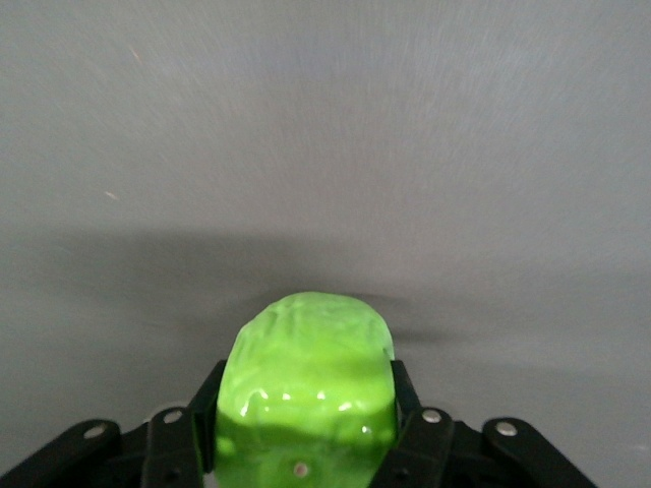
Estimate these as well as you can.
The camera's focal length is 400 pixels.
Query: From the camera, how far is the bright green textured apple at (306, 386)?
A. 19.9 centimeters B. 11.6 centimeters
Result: B. 11.6 centimeters
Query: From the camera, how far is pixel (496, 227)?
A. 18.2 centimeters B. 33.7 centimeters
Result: A. 18.2 centimeters
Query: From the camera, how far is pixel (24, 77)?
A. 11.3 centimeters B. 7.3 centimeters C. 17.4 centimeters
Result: C. 17.4 centimeters
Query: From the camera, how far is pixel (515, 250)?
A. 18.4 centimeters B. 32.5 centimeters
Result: A. 18.4 centimeters
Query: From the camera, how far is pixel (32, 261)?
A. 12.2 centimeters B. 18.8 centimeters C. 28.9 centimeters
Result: B. 18.8 centimeters
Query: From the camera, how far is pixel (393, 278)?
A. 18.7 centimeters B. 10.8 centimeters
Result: A. 18.7 centimeters
